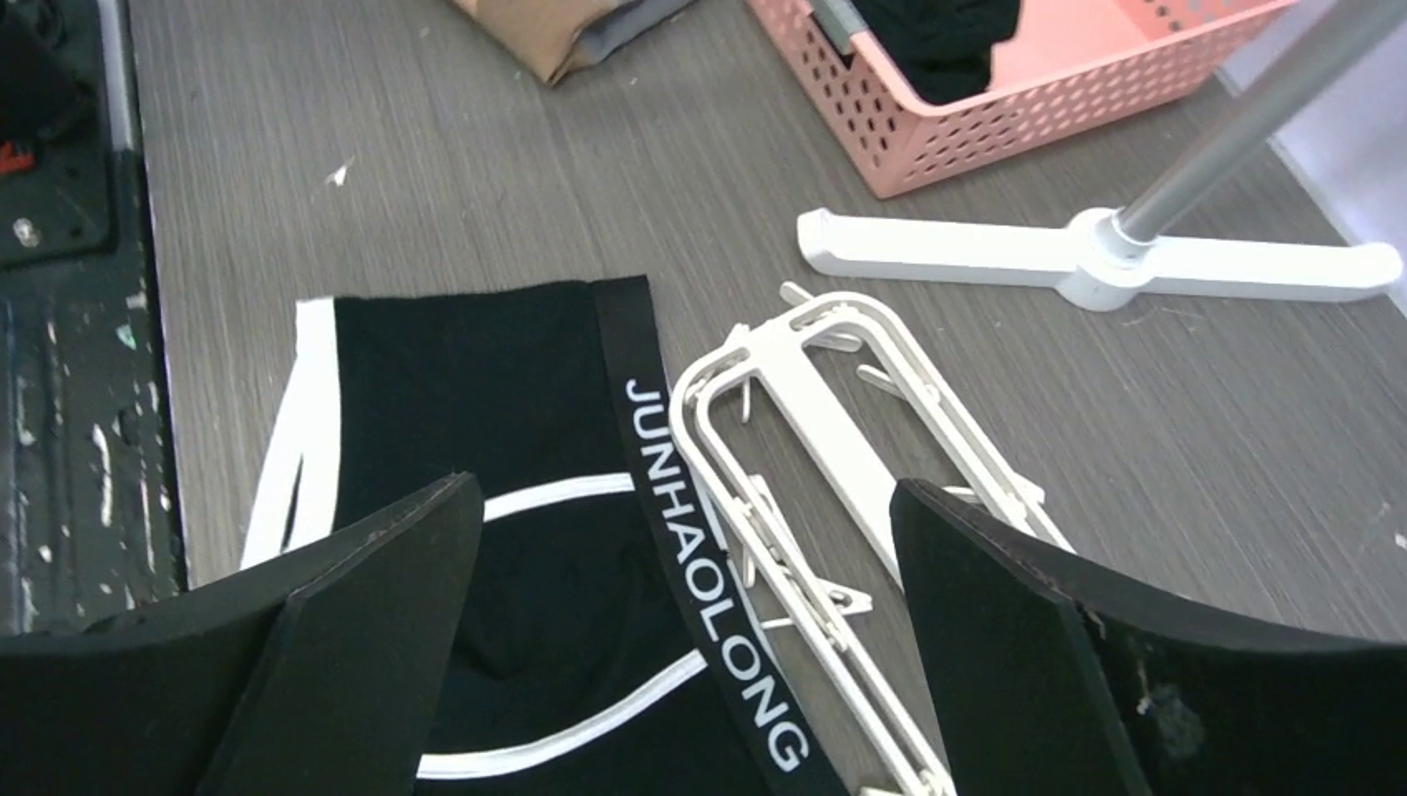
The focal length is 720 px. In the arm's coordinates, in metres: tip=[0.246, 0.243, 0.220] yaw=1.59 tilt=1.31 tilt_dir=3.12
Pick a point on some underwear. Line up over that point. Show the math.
Underwear: at (618, 692)
Spot straight below the gripper: (633, 627)
Gap right in the picture ≈ -0.006 m
Gap up in the picture ≈ -0.027 m
Picture right, in the arm's axes = (cos(yaw), sin(yaw)) = (cos(1.59), sin(1.59)) = (-0.019, 1.000)
Picture up, in the arm's axes = (-sin(yaw), cos(yaw)) = (-1.000, -0.019)
Move = gap right · picture right + gap up · picture up = -0.006 · (-0.019, 1.000) + (-0.027) · (-1.000, -0.019) = (0.027, -0.005) m
New position = tip + move = (0.246, 0.243) + (0.027, -0.005) = (0.273, 0.238) m
Distance to move = √(0.027² + (-0.005)²) = 0.027 m
Lined up before the move (within 0.02 m)? 0.027 ≥ 0.02, so no
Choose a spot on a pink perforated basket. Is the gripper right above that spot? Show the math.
Pink perforated basket: at (1155, 57)
Spot straight below the gripper: (633, 627)
Gap right in the picture ≈ 0.290 m
Gap up in the picture ≈ 0.311 m
Picture right, in the arm's axes = (cos(yaw), sin(yaw)) = (cos(1.59), sin(1.59)) = (-0.019, 1.000)
Picture up, in the arm's axes = (-sin(yaw), cos(yaw)) = (-1.000, -0.019)
Move = gap right · picture right + gap up · picture up = 0.290 · (-0.019, 1.000) + 0.311 · (-1.000, -0.019) = (-0.317, 0.284) m
New position = tip + move = (0.246, 0.243) + (-0.317, 0.284) = (-0.071, 0.527) m
Distance to move = √((-0.317)² + 0.284²) = 0.426 m
Lined up (within 0.02 m)? 0.426 ≥ 0.02, so no
